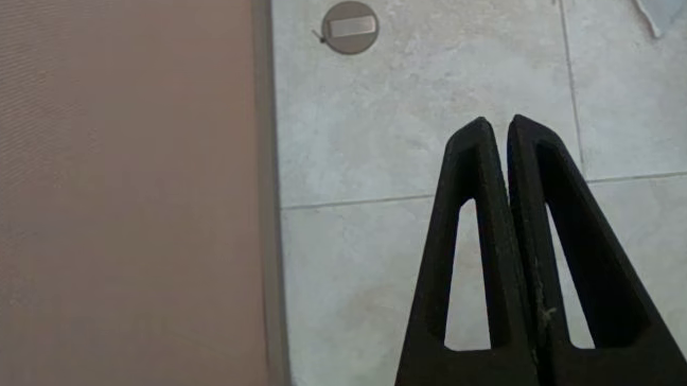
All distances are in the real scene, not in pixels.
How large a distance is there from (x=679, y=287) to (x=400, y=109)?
0.321 m

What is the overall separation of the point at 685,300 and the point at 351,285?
1.045 ft

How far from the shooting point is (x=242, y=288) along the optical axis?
55.1cm

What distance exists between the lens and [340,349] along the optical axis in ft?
2.122

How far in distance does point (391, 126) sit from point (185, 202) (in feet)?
0.878

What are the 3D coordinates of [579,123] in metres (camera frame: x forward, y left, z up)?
(0.660, -0.235, 0.069)

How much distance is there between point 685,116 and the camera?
2.124 feet

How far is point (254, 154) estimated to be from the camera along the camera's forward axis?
605 mm

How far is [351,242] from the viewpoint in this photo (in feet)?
2.177

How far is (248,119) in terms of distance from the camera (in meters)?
0.605

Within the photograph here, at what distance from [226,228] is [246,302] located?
6.7cm

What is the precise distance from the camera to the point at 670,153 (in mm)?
644

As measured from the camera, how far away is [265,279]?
60.1 cm

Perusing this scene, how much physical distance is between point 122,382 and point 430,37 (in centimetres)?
45.0

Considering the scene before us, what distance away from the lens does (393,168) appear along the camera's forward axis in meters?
0.673

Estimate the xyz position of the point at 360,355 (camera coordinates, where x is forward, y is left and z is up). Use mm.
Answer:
(644, -18, -149)

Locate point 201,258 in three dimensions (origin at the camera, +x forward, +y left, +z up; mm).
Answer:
(486, 93, -44)
